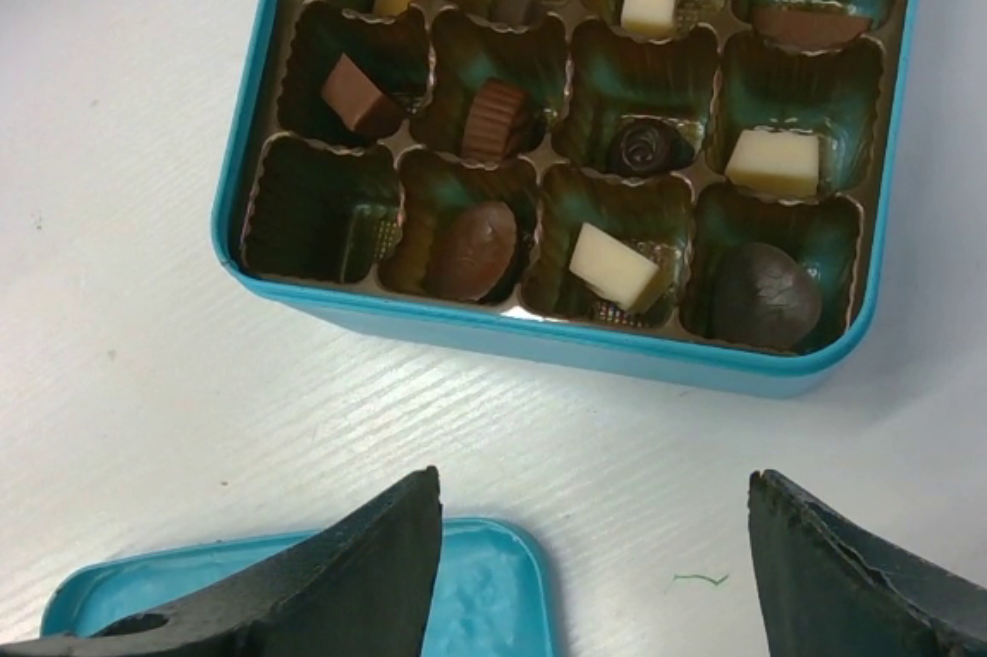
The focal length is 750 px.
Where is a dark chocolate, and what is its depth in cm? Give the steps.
Pixel: (767, 294)
Edge pixels: (713, 288), (821, 304)
Span in pixels = √((821 − 713)² + (304 − 288)²) = 109 px
True span ≈ 3.1 cm
Distance = focal length × true span ÷ span in pixels = 750 × 3.1 ÷ 109 = 21.3 cm
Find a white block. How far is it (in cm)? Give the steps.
Pixel: (772, 165)
Edge pixels: (729, 158), (819, 167)
Span in pixels = √((819 − 729)² + (167 − 158)²) = 90 px
True span ≈ 2.6 cm
Distance = focal length × true span ÷ span in pixels = 750 × 2.6 ÷ 90 = 21.7 cm
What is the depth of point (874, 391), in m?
0.23
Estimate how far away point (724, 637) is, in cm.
23.0
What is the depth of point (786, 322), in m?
0.21
